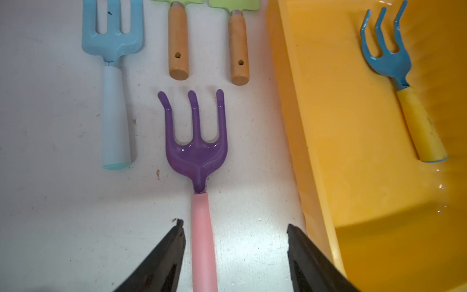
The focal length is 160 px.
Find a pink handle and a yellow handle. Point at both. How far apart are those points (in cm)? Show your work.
Pink handle: pixel (203, 256), depth: about 17.0 cm
Yellow handle: pixel (407, 98), depth: about 22.9 cm
Difference across the image: about 32.4 cm
Depth difference = 22.9 - 17.0 = 5.9 cm
Distance = sqrt(difference across the image^2 + depth difference^2) = sqrt(32.4^2 + 5.9^2) = 32.9 cm
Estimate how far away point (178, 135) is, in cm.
19.3
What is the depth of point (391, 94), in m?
0.240
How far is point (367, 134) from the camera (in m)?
0.227
